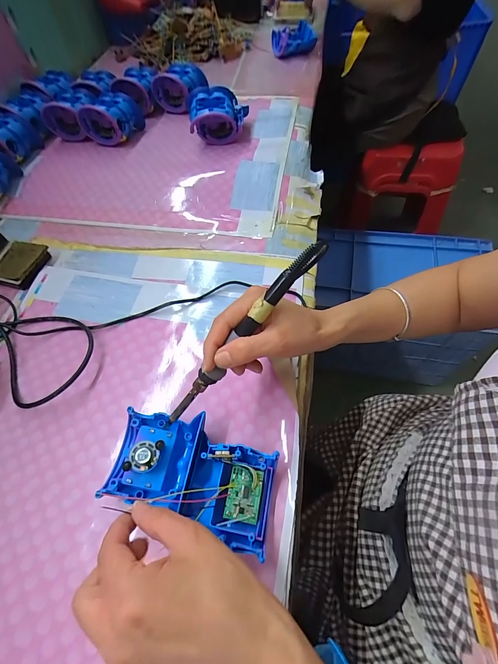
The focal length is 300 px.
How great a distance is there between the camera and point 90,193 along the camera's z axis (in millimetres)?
525

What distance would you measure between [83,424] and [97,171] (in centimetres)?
44.9

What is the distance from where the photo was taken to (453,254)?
861mm

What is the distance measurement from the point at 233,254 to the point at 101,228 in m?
0.232

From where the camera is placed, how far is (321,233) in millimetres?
930

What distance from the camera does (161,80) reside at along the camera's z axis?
586 millimetres

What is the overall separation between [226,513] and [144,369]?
184 mm

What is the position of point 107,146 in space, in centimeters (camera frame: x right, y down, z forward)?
(-27.2, -35.6, 58.6)

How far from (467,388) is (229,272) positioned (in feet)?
0.994

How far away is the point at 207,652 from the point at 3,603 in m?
0.228

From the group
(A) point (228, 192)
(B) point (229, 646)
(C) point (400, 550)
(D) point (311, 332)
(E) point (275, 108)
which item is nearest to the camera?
(B) point (229, 646)

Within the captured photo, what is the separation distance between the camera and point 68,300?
426mm

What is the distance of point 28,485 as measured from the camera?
0.313 m

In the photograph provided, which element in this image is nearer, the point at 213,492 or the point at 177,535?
the point at 177,535

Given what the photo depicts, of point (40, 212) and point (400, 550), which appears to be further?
point (40, 212)

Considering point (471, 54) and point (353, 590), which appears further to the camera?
point (471, 54)

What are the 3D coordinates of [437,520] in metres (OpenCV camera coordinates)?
(0.171, 0.171, 0.277)

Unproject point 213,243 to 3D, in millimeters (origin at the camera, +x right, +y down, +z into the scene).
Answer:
(-55, -135, 465)

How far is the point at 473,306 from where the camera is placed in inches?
13.26

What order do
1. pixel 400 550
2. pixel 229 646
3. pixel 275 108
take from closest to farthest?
pixel 229 646 < pixel 400 550 < pixel 275 108

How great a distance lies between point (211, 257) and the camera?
0.443 m

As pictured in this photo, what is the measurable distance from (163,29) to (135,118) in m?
0.360

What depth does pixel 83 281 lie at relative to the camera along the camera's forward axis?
0.440 meters
